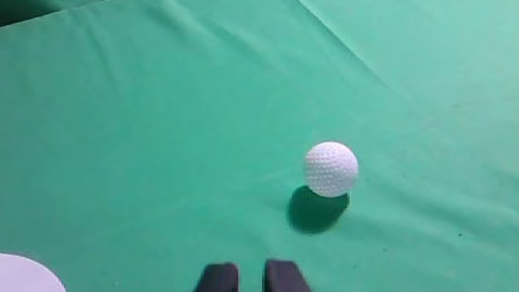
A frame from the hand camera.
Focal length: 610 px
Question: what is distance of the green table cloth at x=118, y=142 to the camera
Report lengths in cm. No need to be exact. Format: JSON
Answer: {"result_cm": 53}

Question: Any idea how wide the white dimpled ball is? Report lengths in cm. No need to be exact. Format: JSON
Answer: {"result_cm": 4}

